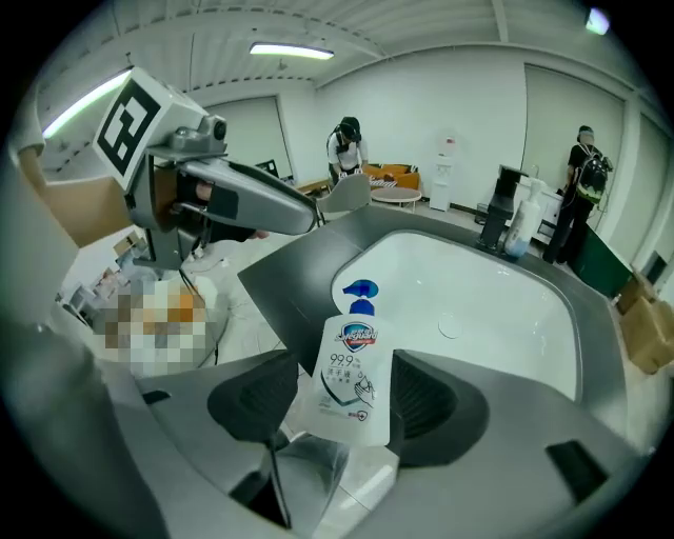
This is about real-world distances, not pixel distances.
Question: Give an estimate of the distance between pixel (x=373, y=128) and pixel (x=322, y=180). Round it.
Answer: around 5 ft

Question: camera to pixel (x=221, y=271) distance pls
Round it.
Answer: around 6 ft

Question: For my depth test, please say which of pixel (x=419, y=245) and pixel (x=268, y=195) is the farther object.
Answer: pixel (x=419, y=245)

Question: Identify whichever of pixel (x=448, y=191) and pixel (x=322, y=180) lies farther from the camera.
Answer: pixel (x=322, y=180)

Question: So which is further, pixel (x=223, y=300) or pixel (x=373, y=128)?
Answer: pixel (x=373, y=128)

